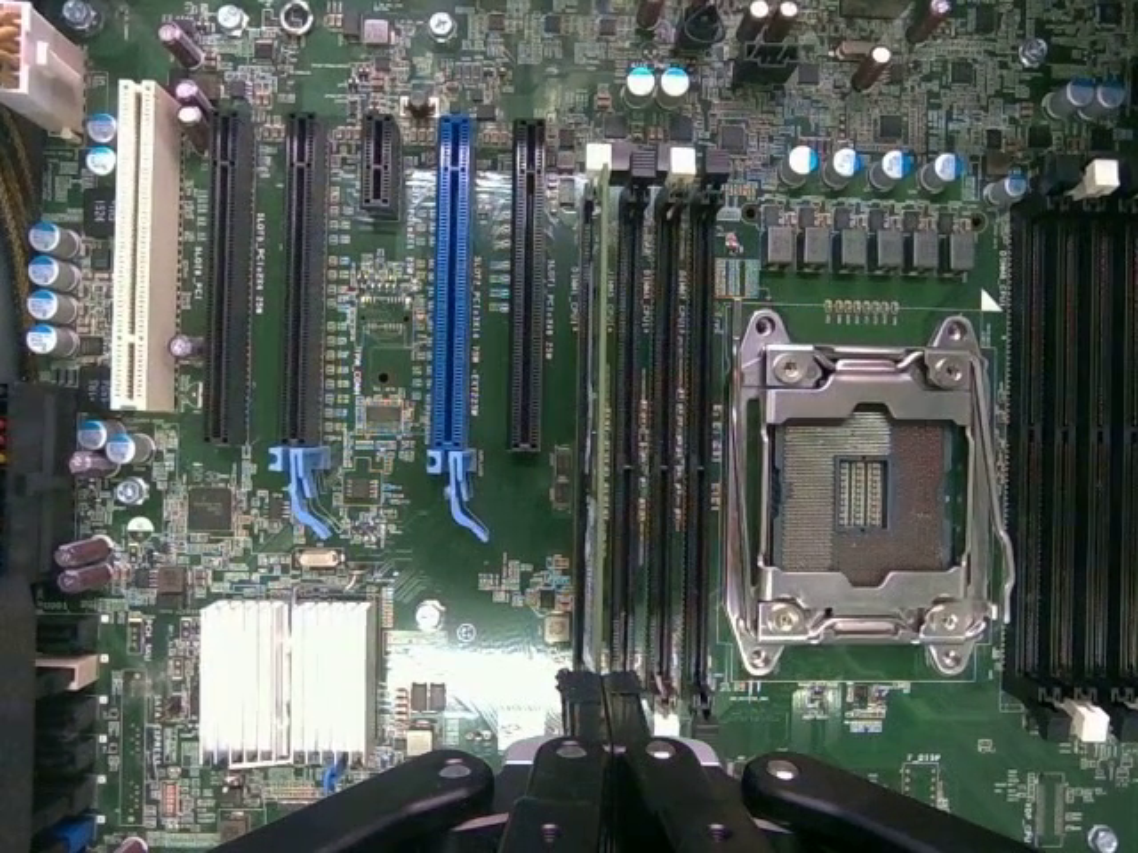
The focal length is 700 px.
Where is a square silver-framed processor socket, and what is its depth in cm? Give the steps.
Location: (870, 482)
Endpoints: (867, 642), (871, 347)
Size in the image = √((871 − 867)² + (642 − 347)²) = 295 px
Actual size ≈ 8.4 cm
Distance from the camera = focal length × actual size ÷ size in the image = 700 × 8.4 ÷ 295 = 19.9 cm
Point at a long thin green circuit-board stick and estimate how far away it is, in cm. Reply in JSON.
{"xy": [600, 429], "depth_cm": 19.8}
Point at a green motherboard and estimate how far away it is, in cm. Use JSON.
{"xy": [376, 302], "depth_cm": 19.9}
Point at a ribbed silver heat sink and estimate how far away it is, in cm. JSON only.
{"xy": [283, 676], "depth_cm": 18.9}
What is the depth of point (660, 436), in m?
0.20
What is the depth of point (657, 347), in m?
0.20
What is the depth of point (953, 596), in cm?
20.0
